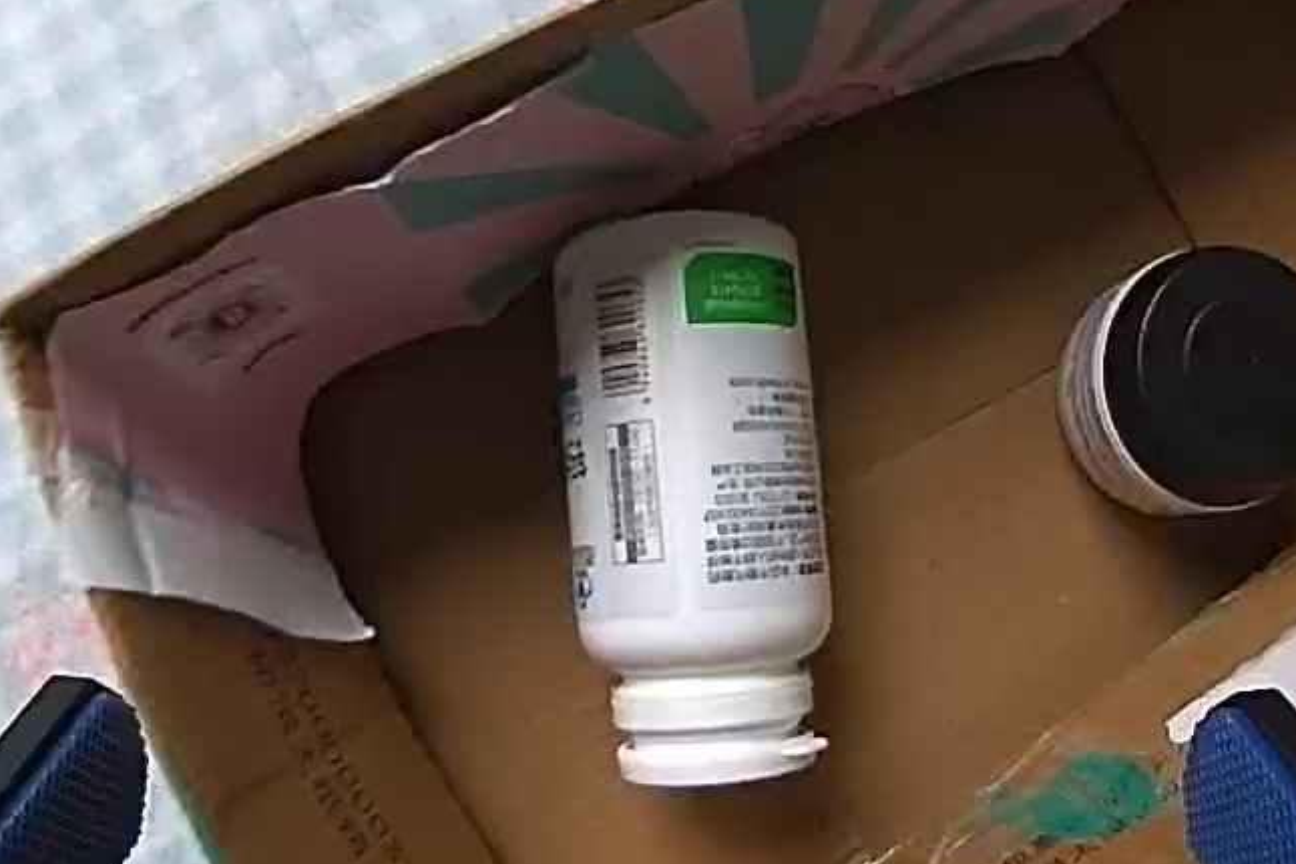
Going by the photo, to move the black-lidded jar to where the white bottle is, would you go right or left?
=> left
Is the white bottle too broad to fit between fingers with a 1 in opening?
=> Yes.
